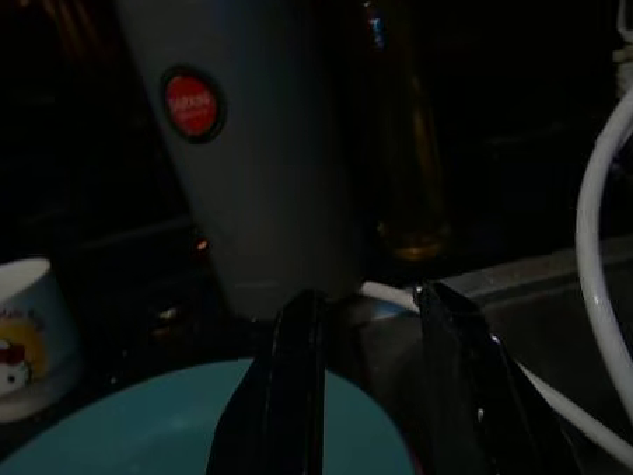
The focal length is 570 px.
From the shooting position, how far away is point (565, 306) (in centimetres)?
41.8

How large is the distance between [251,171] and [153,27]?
0.103 m

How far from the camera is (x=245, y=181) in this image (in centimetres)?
36.9

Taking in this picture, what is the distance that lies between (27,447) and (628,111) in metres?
0.369

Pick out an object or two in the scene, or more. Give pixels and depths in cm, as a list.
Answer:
- grey cup (245, 135): 35.6 cm

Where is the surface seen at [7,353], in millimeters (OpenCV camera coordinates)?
(-190, 71, 355)

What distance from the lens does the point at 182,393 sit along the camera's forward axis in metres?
0.321

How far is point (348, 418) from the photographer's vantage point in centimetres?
25.8

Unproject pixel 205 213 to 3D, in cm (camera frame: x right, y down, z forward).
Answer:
(-7.6, -1.6, 39.3)

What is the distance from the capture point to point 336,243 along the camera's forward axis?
403 millimetres

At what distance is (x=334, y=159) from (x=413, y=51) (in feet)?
0.308

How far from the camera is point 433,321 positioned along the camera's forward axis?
0.097 m

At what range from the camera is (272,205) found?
37.5 centimetres

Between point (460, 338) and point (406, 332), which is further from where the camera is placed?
point (406, 332)

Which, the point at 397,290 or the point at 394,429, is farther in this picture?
the point at 397,290

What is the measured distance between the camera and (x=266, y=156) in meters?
0.363

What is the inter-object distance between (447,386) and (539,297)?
36.5cm

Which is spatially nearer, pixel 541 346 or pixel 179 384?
pixel 179 384
